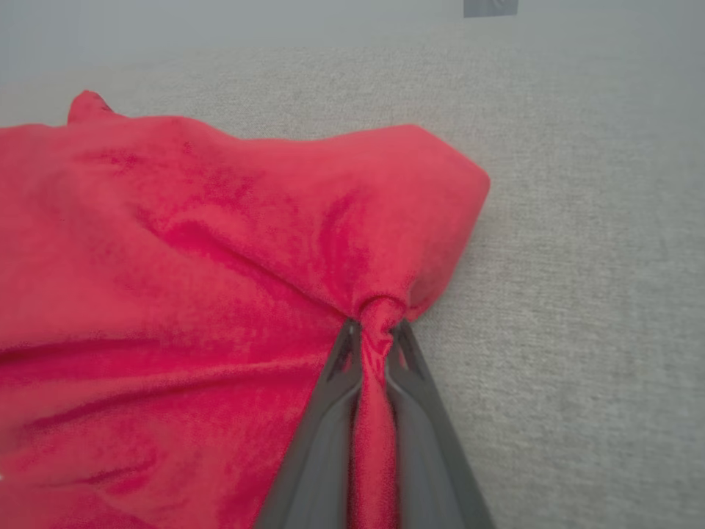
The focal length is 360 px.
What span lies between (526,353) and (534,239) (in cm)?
4.2

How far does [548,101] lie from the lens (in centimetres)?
16.4

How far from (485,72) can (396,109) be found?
52mm

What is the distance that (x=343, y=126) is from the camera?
185mm

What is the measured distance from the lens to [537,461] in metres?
0.082

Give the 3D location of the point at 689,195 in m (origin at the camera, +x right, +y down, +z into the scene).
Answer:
(0.113, -0.024, 0.115)

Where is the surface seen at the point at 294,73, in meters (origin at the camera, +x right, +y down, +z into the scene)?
(-0.037, -0.123, 0.245)

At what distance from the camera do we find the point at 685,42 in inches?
6.74

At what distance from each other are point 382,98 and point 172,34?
0.586 m

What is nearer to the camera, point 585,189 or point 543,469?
point 543,469

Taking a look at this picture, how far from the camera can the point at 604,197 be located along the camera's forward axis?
0.123m

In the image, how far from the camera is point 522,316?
104 millimetres

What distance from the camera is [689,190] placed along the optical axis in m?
0.116

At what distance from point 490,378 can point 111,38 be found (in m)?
0.831

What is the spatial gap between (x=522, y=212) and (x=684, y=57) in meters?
0.130

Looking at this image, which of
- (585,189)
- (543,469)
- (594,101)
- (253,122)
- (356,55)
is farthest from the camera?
(356,55)

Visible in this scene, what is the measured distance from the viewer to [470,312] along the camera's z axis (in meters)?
0.108

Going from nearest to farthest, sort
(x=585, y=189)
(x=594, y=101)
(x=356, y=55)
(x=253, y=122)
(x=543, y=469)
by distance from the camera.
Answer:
(x=543, y=469), (x=585, y=189), (x=594, y=101), (x=253, y=122), (x=356, y=55)

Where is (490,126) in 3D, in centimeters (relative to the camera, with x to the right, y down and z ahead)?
(6.1, -6.1, 16.1)

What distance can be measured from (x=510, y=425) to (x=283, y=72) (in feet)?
0.815

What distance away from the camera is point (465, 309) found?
10.9 centimetres

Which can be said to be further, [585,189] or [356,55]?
[356,55]

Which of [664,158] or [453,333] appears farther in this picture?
[664,158]
